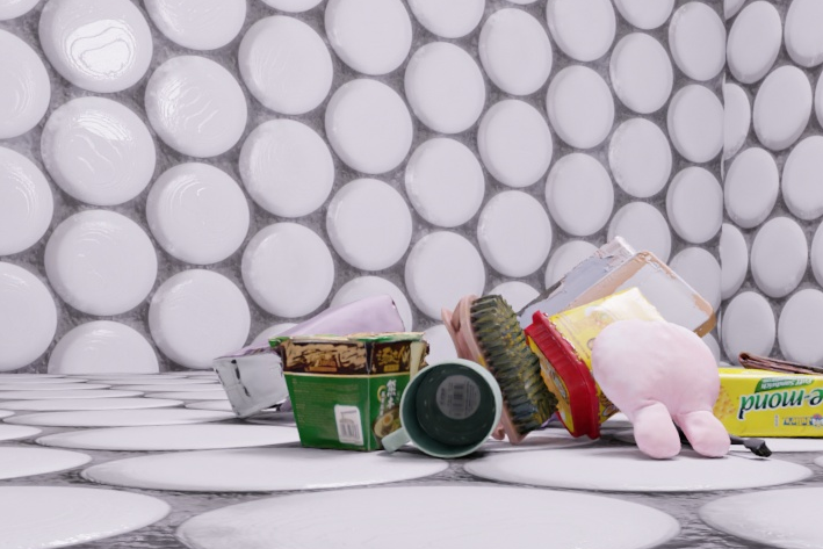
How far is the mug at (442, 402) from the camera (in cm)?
94.2
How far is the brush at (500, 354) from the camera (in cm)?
102.0
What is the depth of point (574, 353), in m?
1.000
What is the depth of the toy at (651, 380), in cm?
95.0
